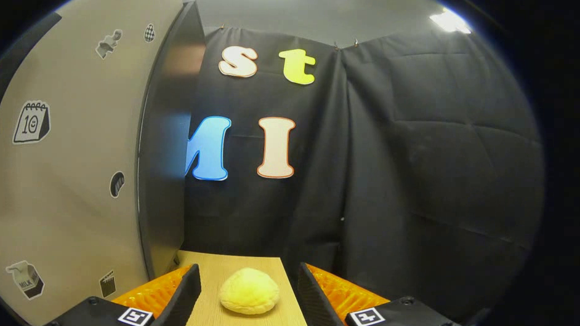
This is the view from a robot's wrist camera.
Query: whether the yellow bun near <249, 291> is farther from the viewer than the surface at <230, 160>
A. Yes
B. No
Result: B. No
